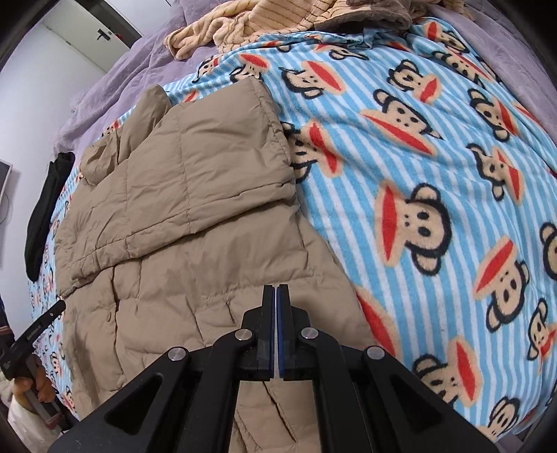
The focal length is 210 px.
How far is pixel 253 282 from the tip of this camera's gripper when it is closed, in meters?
0.039

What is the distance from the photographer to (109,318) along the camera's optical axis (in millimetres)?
206

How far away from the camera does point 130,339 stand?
0.179 m

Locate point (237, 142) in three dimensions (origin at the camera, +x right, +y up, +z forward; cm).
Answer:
(-3.4, 9.2, 19.1)

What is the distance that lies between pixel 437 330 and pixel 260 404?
15.8cm

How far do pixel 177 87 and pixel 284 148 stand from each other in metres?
0.321

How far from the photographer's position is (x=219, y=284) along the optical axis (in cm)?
17.2

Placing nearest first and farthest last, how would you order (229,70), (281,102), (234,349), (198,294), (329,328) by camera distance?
(234,349), (329,328), (198,294), (281,102), (229,70)

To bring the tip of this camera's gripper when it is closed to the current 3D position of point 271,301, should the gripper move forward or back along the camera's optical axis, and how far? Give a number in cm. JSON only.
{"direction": "back", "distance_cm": 2.8}

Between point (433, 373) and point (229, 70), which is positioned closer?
point (433, 373)

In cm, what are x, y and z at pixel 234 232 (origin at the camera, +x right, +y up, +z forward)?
(-3.1, 0.5, 17.1)

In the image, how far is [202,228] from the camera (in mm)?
178

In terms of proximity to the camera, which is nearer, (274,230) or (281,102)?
(274,230)

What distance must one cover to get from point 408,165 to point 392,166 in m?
0.016

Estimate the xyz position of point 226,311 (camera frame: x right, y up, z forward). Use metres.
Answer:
(-0.038, -0.061, 0.168)

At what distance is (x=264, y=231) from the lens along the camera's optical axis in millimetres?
166

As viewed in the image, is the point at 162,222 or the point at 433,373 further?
the point at 162,222

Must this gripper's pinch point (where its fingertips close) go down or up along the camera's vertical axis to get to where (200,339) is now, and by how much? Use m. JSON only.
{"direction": "down", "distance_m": 0.053}

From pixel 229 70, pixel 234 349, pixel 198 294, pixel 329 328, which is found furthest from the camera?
pixel 229 70

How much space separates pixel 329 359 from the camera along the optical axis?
0.205 feet

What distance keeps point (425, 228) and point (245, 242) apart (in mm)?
149

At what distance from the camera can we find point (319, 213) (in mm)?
185

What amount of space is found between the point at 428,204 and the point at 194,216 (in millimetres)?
201

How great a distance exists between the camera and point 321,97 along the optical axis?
0.183m

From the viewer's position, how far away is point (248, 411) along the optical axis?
0.136m

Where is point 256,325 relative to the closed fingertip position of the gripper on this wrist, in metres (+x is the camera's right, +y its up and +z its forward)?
(-0.009, -0.003, -0.039)

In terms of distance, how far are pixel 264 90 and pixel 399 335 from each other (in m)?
0.272
